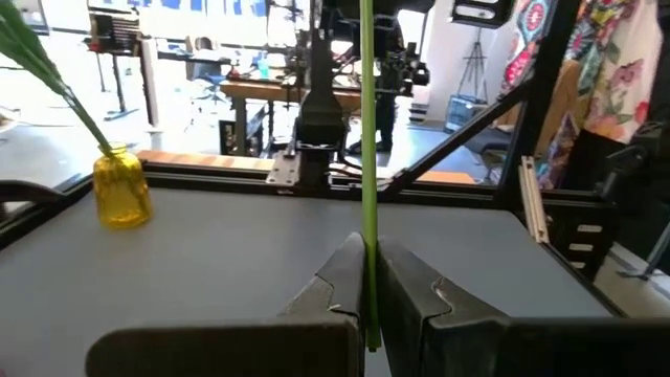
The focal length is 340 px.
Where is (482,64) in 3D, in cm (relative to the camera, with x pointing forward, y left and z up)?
(453.3, -193.2, 171.2)

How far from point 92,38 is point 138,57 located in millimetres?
447

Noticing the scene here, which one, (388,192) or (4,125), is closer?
(388,192)

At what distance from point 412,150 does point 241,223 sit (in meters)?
3.52

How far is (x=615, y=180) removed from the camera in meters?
0.66

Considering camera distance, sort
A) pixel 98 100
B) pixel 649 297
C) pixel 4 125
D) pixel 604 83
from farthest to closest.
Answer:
1. pixel 98 100
2. pixel 4 125
3. pixel 604 83
4. pixel 649 297

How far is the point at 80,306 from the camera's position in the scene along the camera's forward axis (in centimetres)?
33.2

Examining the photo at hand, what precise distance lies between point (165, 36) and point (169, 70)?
0.35 meters

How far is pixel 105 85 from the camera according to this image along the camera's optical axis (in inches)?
153.83

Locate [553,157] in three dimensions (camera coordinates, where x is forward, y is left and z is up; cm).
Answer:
(243.3, -155.4, 24.6)

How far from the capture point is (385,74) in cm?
202.4

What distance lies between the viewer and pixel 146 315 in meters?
0.33

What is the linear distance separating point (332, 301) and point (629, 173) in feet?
2.61

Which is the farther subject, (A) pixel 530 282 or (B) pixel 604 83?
(B) pixel 604 83

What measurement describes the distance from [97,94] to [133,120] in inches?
33.60

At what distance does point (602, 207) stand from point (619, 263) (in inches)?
76.49

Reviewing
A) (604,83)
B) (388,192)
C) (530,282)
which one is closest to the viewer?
(530,282)

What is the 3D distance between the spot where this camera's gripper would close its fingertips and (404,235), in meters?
0.42

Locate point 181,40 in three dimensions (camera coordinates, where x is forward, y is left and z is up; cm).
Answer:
(364.7, 170.3, 164.1)

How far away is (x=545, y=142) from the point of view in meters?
2.36

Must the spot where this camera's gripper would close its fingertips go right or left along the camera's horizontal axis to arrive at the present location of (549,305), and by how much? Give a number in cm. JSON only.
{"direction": "right", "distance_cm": 23.8}

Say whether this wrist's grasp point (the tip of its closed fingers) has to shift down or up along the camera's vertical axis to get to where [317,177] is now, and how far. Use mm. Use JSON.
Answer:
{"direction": "up", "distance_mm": 44}

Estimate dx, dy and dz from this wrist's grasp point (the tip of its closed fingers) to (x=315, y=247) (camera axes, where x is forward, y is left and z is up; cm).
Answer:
(35.6, 4.2, -5.8)

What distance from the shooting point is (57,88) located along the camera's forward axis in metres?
0.37

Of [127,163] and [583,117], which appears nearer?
[127,163]

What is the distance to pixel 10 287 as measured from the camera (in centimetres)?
34.7

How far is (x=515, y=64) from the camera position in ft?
10.26
